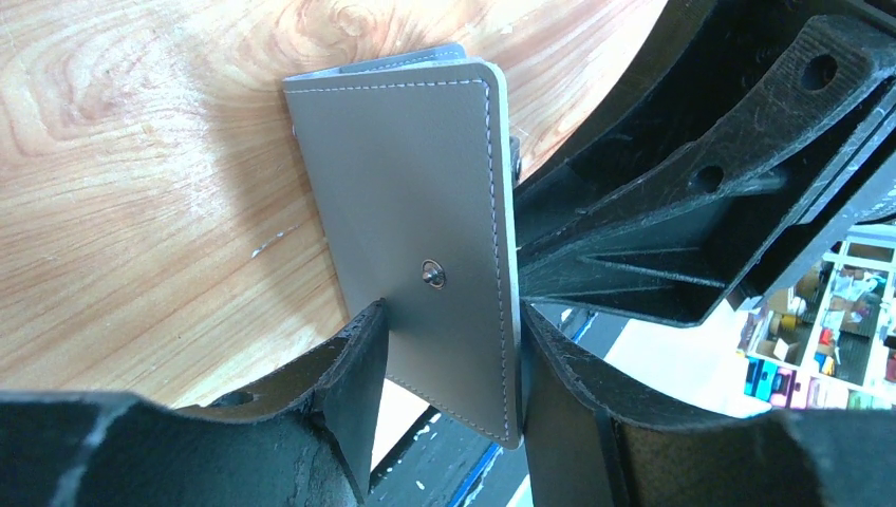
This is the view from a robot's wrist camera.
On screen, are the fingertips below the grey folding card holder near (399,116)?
yes

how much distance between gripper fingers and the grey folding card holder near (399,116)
6.6 cm

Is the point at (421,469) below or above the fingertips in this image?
below

